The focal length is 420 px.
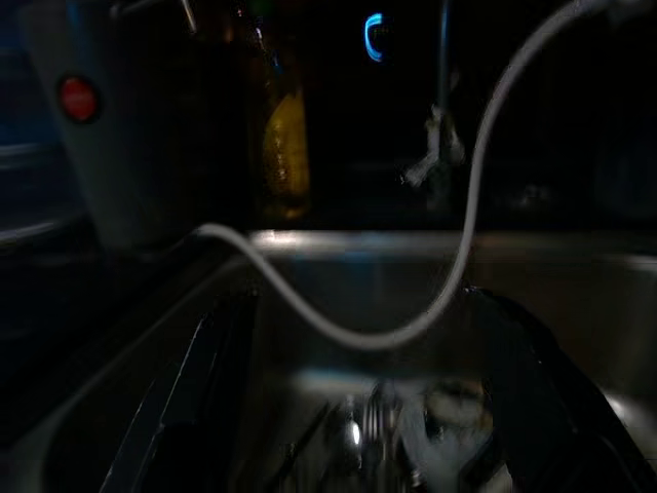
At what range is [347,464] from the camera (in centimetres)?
43.2

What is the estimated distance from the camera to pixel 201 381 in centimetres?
7.2

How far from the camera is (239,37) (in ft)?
1.616

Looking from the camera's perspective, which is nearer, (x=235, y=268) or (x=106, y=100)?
(x=106, y=100)

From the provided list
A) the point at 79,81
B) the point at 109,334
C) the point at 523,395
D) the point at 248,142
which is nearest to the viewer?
the point at 523,395

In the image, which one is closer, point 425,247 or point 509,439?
point 509,439

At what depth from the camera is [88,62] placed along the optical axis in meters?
0.385

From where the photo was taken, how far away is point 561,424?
0.068m

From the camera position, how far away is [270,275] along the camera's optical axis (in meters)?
0.473

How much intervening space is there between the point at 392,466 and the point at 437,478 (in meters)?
0.054

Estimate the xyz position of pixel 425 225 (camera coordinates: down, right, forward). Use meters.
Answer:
(-0.016, 0.114, 0.494)

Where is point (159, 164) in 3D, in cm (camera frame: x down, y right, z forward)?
(-7.8, -17.9, 43.6)

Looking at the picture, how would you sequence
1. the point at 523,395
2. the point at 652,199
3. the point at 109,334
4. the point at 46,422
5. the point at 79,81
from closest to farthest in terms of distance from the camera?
the point at 523,395, the point at 46,422, the point at 109,334, the point at 79,81, the point at 652,199

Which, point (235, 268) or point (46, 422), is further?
point (235, 268)

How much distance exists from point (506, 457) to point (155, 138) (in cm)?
43.4

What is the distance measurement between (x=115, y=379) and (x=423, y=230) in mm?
347

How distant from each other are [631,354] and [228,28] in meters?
0.583

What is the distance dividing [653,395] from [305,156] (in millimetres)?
469

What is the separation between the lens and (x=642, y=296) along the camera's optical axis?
0.427 metres

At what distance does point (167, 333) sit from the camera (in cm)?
37.1

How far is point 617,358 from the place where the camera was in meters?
0.455

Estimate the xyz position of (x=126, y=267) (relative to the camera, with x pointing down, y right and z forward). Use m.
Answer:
(0.029, -0.202, 0.412)

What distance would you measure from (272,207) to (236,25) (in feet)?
0.732
